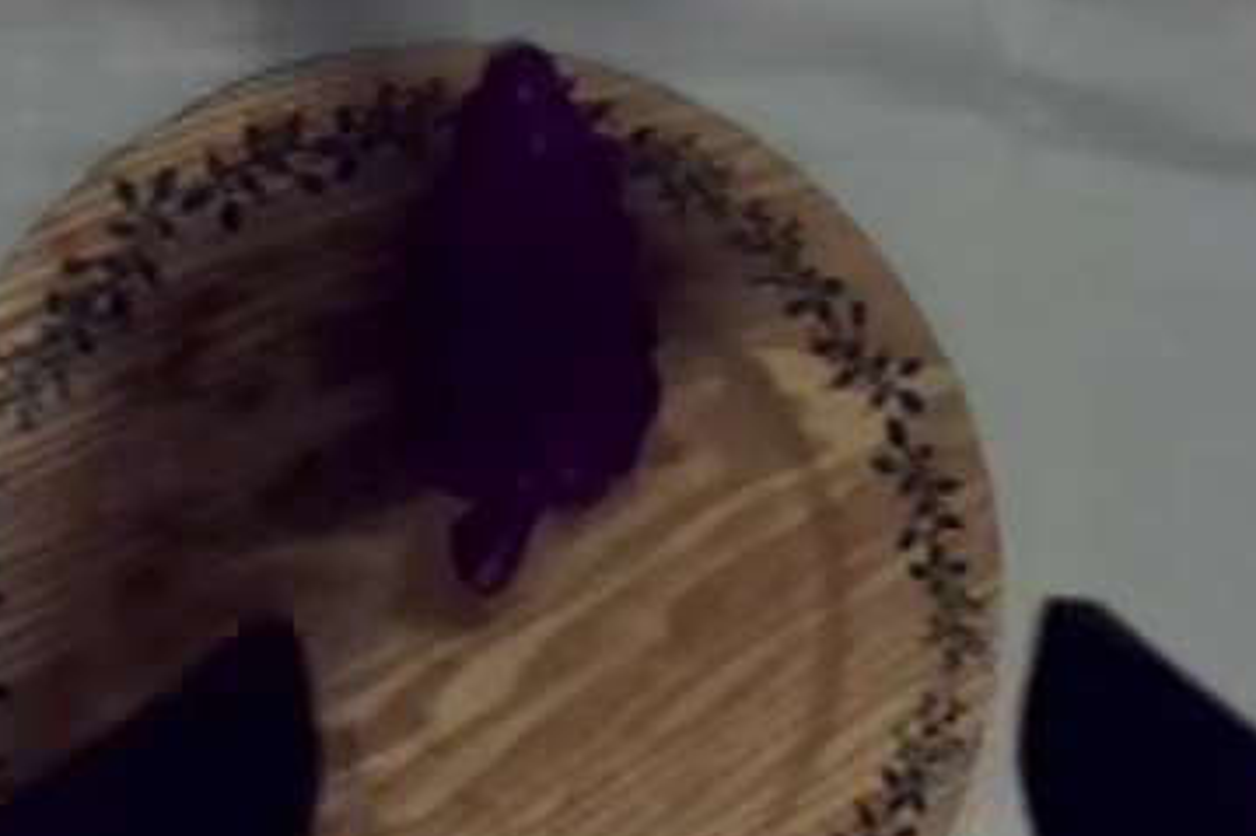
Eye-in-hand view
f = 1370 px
**Width across the grapes at (537,316), please. Give it in m.**
0.061

**Longest side of the grapes at (537,316) — how long, in m?**
0.113

**Between the board at (704,736) and the grapes at (537,316), what's the distance, in m?**
0.134

